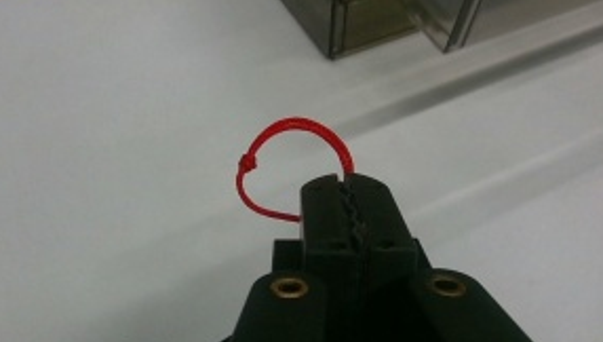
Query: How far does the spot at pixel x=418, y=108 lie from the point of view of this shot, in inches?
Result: 9.4 in
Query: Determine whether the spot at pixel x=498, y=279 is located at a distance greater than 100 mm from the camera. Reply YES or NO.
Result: YES
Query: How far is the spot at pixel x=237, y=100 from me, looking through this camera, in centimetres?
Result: 24.3 cm
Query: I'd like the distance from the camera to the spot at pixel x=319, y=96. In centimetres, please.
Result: 24.5 cm
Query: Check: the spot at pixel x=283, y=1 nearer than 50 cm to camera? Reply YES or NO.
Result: YES
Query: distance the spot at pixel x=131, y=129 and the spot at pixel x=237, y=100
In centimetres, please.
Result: 5.6 cm
